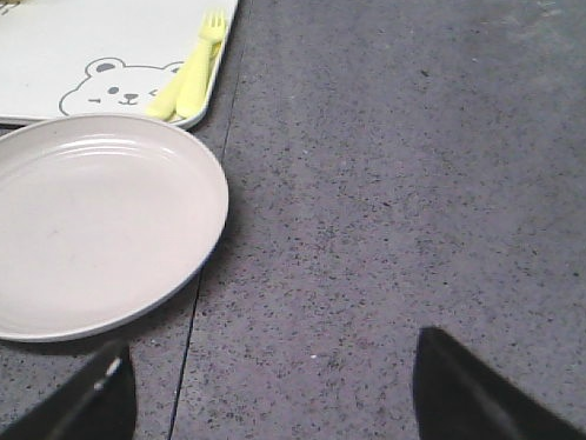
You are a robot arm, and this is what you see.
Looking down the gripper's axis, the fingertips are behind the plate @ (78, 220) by 282 millimetres.
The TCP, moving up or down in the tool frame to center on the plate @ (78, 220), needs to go 73 millimetres down.
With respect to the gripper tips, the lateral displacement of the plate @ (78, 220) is 139 millimetres to the left.
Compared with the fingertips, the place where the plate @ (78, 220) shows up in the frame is higher.
